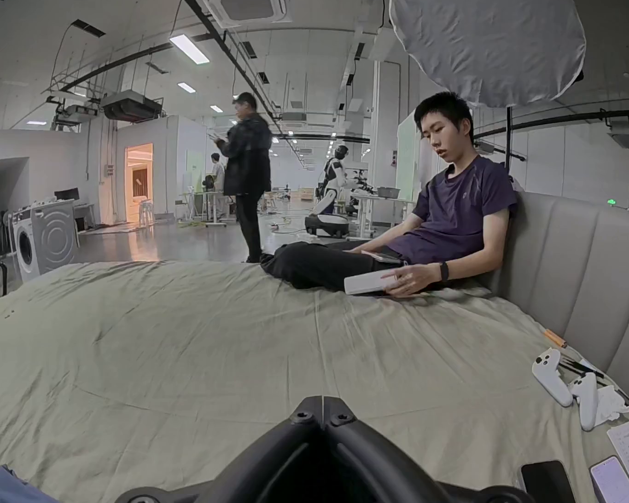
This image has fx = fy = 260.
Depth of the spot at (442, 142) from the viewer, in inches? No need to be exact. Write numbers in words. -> thirty-one inches
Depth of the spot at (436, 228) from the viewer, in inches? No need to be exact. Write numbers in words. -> thirty-two inches
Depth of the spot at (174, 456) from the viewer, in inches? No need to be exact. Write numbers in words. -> eight inches
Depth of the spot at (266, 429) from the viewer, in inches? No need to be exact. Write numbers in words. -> eleven inches
